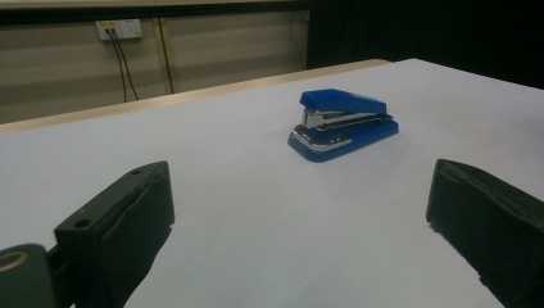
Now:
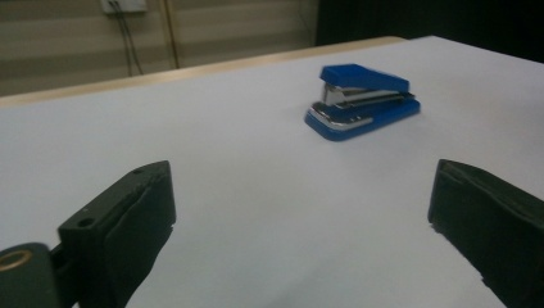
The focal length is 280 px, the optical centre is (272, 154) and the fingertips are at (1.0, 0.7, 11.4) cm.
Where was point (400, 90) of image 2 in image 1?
[378, 112]
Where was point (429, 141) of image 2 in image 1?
[407, 160]
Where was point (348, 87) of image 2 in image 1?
[326, 111]
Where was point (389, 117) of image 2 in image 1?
[367, 138]
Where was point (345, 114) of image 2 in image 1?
[326, 136]
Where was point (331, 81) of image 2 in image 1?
[310, 106]
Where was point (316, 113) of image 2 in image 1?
[298, 135]
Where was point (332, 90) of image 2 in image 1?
[312, 114]
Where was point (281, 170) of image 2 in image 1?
[264, 190]
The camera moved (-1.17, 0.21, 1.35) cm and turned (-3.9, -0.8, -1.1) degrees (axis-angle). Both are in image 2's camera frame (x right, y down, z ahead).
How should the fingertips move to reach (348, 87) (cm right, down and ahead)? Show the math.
In image 1: (326, 111)
Lens distortion: small
With the camera's turn undone = (326, 111) rotated by (3.9, 0.8, 1.1) degrees = (332, 92)
Shift in x = 332 - 348 = -16 px
Pixels from centre = 332 - 272 = 60 px
Depth = (focal length * move right - pixels from centre * move ahead) / shift = (280 * (-1.17) - 60 * 1.35) / (-16) = (-327.6 - 81) / (-16) = -408.6 / (-16) = 25.5 cm
Right of the camera = (x - centre x) * depth / focal length = (348 - 272) * 25.5 / 280 = 6.9 cm
Down from the camera = (y - centre y) * depth / focal length = (87 - 154) * 25.5 / 280 = -6.1 cm
Offset = (right, down, depth) - fingertips = (6.9, -6.1, 25.5) - (1.0, 0.7, 11.4) = (5.9, -6.8, 14.1) cm
Is that point where the fingertips would close? no
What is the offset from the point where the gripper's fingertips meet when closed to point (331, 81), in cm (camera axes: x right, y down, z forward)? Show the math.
In image 1: (310, 106)
Lens distortion: small
With the camera's turn undone = (310, 106) rotated by (3.9, 0.8, 1.1) degrees = (316, 87)
Shift in x = 316 - 331 = -15 px
Pixels from centre = 316 - 272 = 44 px
Depth = (focal length * move right - pixels from centre * move ahead) / shift = (280 * (-1.17) - 44 * 1.35) / (-15) = (-327.6 - 59.4) / (-15) = -387 / (-15) = 25.8 cm
Right of the camera = (x - centre x) * depth / focal length = (331 - 272) * 25.8 / 280 = 5.4 cm
Down from the camera = (y - centre y) * depth / focal length = (81 - 154) * 25.8 / 280 = -6.7 cm
Offset = (right, down, depth) - fingertips = (5.4, -6.7, 25.8) - (1.0, 0.7, 11.4) = (4.4, -7.4, 14.4) cm
Is that point where the fingertips would close? no
